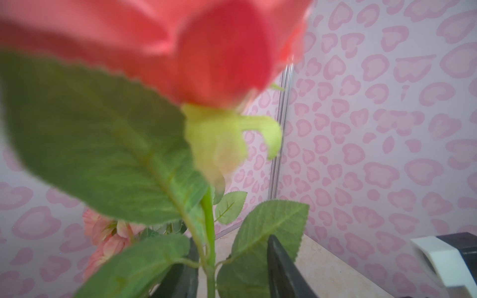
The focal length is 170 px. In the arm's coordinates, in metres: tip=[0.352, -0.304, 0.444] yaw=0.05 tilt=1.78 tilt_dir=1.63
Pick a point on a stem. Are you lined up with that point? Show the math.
Stem: pixel (211, 234)
Where the gripper would land, going straight down: (230, 257)
Offset right in the picture ≈ -0.012 m
Offset up in the picture ≈ 0.011 m
Picture right, in the arm's axes = (cos(yaw), sin(yaw)) = (cos(0.05), sin(0.05)) = (0.999, 0.050)
Picture up, in the arm's axes = (-sin(yaw), cos(yaw)) = (-0.050, 0.999)
Move = offset right * picture right + offset up * picture up = -0.012 * (0.999, 0.050) + 0.011 * (-0.050, 0.999) = (-0.013, 0.010) m
New position = tip + move = (0.352, -0.304) + (-0.013, 0.010) = (0.339, -0.294) m
Distance to move = sqrt((-0.013)^2 + 0.010^2) = 0.016 m
Lined up (within 0.02 m)? 0.016 < 0.02, so yes
